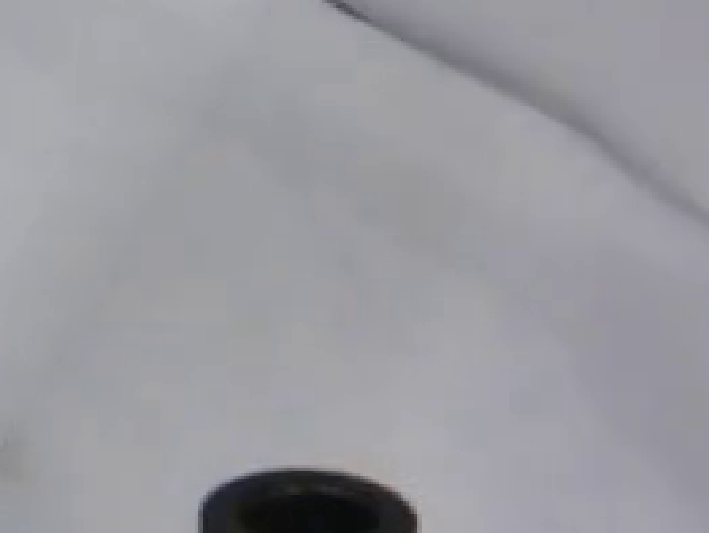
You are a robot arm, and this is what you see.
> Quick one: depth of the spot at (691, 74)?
about 62.4cm
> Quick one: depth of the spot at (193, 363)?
about 46.7cm
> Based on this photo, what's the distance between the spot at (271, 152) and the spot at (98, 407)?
about 17.4cm
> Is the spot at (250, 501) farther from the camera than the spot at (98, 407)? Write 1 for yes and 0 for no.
0
